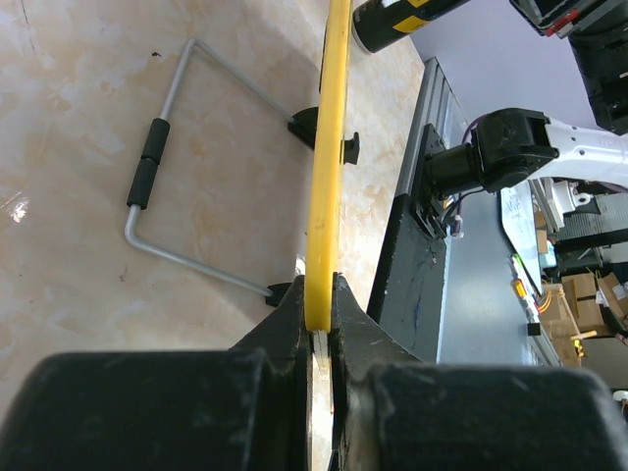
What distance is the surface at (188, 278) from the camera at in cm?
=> 21.9
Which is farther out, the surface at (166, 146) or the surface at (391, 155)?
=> surface at (391, 155)
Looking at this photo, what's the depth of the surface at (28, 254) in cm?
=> 16.1
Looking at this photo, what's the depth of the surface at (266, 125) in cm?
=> 30.1
